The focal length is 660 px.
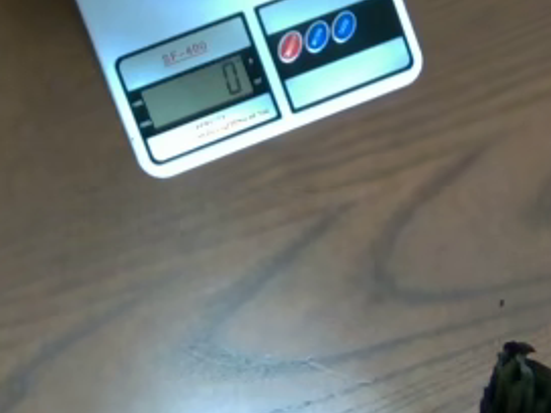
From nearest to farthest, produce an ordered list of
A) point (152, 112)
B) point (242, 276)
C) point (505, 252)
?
point (152, 112) → point (242, 276) → point (505, 252)

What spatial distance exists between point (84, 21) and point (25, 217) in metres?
0.105

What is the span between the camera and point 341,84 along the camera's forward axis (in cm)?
33.0

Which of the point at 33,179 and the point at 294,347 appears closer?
the point at 33,179

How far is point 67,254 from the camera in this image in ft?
1.051

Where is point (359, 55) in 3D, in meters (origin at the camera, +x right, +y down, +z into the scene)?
(0.041, -0.075, 0.331)

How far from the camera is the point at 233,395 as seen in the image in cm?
33.4

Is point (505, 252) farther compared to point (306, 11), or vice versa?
point (505, 252)

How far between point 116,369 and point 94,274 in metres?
0.048

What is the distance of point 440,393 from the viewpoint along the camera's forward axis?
352mm

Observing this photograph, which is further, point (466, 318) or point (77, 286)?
point (466, 318)

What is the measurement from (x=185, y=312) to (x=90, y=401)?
0.209 feet

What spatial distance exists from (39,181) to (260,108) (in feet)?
0.381

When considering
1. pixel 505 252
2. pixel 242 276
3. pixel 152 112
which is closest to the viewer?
pixel 152 112

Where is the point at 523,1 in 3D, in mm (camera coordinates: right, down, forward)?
(131, -111, 365)

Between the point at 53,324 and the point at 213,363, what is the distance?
3.22 inches

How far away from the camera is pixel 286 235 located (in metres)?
0.340

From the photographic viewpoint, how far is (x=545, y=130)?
1.199 feet

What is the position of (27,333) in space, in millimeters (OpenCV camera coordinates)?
(-123, 63, 316)

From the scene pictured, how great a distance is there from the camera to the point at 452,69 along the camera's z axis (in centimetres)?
35.7

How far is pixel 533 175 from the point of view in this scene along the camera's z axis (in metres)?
0.363

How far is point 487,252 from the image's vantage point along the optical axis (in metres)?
0.358

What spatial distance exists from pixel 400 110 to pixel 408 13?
52mm
